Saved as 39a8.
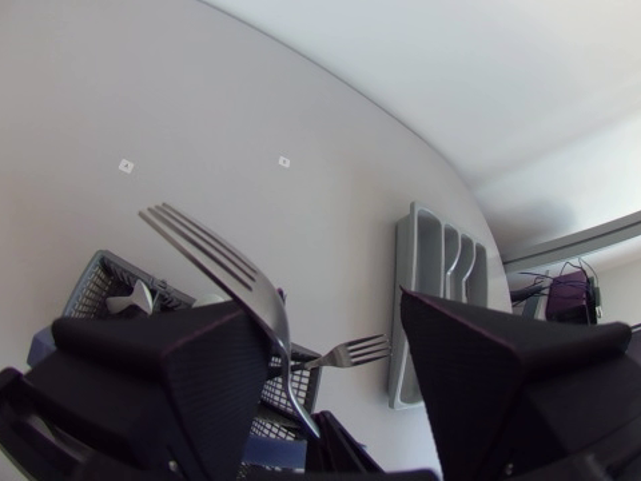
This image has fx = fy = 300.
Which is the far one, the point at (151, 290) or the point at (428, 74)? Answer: The point at (428, 74)
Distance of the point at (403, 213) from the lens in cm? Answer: 58.6 centimeters
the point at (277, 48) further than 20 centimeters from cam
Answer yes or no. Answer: Yes
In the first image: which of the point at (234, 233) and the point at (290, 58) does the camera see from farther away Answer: The point at (290, 58)
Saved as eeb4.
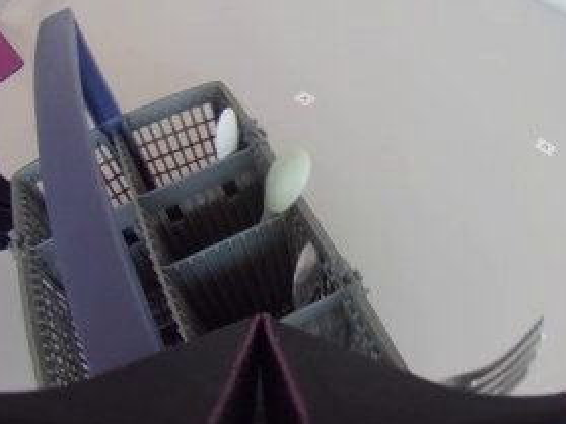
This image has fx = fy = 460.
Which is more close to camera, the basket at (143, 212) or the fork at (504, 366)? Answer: The basket
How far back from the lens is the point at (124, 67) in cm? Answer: 50.8 centimeters
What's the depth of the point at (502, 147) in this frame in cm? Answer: 37.9 centimeters
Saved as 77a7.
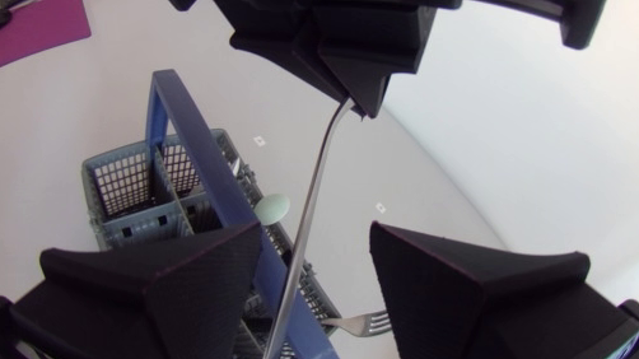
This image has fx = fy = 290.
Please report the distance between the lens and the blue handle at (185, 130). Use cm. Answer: 14.4 centimeters
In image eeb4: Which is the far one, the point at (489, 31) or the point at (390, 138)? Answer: The point at (489, 31)
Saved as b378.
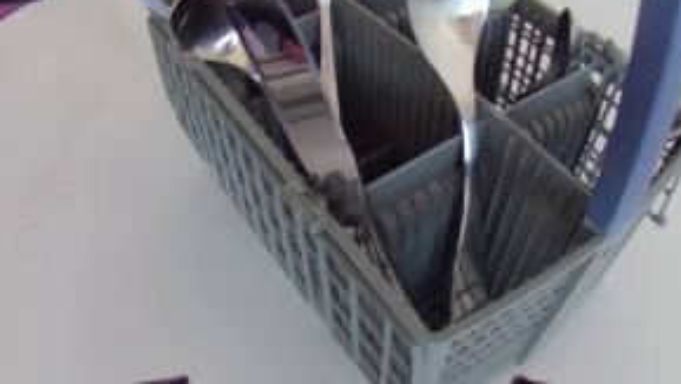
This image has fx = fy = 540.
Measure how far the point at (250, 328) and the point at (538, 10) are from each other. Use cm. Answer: 20.9 centimeters
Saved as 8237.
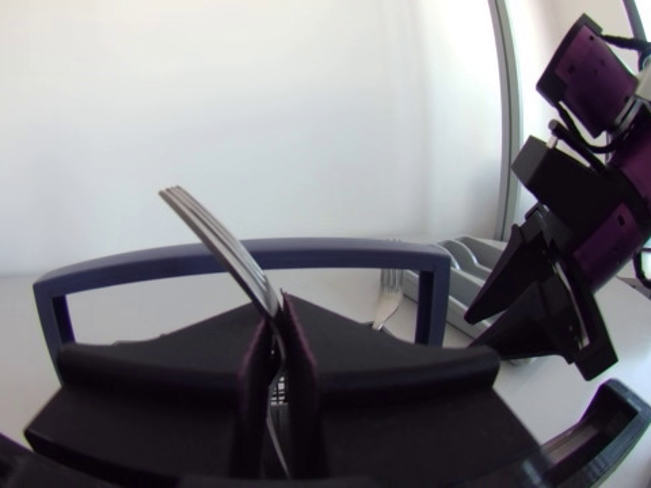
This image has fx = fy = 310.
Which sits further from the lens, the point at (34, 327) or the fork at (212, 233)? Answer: The point at (34, 327)
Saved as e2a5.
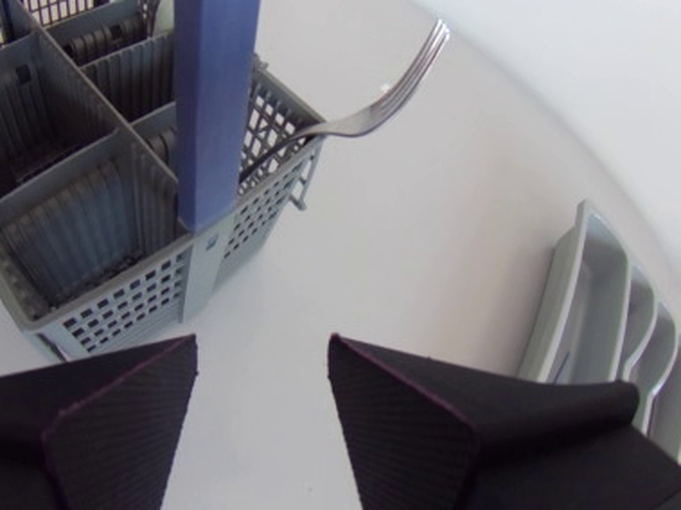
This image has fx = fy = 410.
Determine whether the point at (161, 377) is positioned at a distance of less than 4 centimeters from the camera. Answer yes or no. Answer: No
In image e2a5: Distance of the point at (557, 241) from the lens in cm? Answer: 41.2 centimeters
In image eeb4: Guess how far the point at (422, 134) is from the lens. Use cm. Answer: 39.6 centimeters
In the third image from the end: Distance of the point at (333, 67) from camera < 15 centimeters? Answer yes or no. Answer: No
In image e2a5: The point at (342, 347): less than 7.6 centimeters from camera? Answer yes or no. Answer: No
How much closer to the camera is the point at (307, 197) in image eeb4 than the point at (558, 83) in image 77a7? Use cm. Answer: 5.6 centimeters
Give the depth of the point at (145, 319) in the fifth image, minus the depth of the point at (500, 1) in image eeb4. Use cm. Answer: -9.0 centimeters
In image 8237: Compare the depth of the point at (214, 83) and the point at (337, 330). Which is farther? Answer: The point at (214, 83)
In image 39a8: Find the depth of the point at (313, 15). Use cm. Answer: 45.4 centimeters
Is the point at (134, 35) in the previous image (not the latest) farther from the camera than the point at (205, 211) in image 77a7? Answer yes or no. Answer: Yes
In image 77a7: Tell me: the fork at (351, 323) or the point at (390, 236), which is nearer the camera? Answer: The point at (390, 236)
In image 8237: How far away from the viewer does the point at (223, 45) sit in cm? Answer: 58.3 centimeters
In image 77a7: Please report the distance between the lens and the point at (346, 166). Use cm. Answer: 51.9 centimeters
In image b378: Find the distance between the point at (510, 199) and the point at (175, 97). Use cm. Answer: 18.0 centimeters
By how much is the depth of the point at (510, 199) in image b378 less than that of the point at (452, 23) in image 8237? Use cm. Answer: 65.9 centimeters
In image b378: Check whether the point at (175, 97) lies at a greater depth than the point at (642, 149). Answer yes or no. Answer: Yes
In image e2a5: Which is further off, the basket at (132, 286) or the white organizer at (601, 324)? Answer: The white organizer
